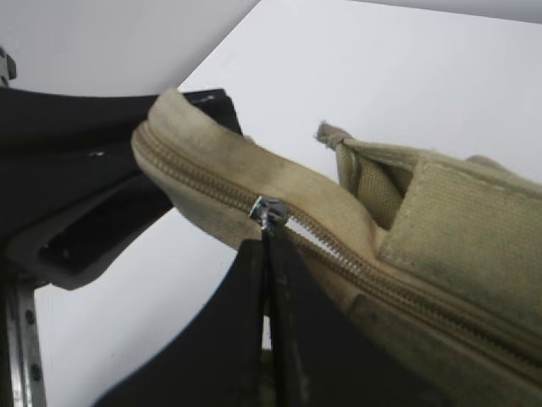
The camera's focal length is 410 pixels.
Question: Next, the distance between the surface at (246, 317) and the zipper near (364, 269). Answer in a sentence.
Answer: The surface at (246, 317) and the zipper near (364, 269) are 4.9 centimeters apart.

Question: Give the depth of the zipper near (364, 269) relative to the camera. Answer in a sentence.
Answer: From where the picture was taken, the zipper near (364, 269) is about 11.8 centimeters away.

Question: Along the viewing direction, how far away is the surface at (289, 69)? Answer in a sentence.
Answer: The range from the camera to the surface at (289, 69) is 46.1 centimeters.

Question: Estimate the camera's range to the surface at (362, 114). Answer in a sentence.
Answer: The camera sees the surface at (362, 114) at a depth of 38.5 centimeters.

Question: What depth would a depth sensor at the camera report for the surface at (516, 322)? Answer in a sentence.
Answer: The distance between the lens and the surface at (516, 322) is 10.9 centimeters.

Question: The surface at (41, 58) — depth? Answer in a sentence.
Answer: From where the picture was taken, the surface at (41, 58) is about 49.9 centimeters away.

